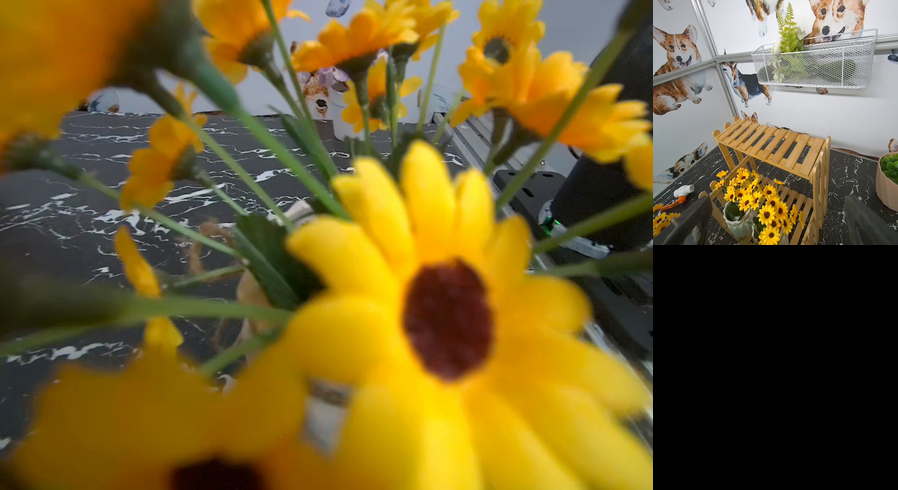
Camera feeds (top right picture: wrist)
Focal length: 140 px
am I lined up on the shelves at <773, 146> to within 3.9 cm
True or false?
false
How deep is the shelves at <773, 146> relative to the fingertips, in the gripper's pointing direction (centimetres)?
20.0
